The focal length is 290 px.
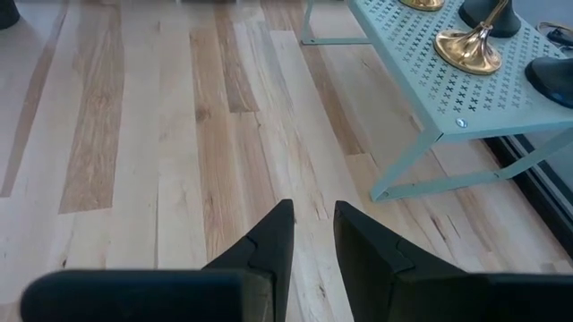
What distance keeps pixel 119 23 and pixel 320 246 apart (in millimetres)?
443

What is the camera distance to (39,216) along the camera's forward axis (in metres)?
0.27

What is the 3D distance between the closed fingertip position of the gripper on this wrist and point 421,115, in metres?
0.17

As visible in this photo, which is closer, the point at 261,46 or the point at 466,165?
the point at 466,165

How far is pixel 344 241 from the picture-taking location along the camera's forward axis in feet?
0.29

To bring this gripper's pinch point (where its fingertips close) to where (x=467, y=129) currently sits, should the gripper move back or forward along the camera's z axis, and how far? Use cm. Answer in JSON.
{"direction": "forward", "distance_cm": 11.6}

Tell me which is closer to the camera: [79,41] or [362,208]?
[362,208]

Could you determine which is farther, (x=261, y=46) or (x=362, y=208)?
(x=261, y=46)

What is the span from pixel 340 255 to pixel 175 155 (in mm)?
280

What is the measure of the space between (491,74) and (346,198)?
186 mm

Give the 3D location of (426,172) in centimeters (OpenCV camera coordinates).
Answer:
(18.0, 1.2, 37.3)

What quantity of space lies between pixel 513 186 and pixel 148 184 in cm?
45.3

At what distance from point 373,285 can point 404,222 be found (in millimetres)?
285

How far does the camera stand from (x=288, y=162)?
1.144 feet

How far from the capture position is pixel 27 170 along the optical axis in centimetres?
29.3

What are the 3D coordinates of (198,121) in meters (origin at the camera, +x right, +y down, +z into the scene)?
(-0.111, -0.052, 0.362)

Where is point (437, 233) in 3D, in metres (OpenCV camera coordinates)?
(0.170, 0.079, 0.326)

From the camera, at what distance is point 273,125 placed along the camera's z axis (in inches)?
14.84

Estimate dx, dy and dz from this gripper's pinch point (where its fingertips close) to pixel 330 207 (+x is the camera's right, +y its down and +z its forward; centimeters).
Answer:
(3.8, 3.2, 21.4)

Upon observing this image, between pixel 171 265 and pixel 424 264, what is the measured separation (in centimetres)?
25.5

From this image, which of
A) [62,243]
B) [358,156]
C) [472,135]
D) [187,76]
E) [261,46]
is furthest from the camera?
[261,46]

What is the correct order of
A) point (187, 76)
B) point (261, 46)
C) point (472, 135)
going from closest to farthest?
point (472, 135), point (187, 76), point (261, 46)

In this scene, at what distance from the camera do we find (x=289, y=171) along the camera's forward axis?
34.2 centimetres

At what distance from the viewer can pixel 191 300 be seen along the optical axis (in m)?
0.04

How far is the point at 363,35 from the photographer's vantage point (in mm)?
530

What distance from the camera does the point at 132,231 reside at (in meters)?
0.28

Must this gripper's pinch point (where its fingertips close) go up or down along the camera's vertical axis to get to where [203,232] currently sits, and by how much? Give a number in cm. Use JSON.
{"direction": "down", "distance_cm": 5.0}
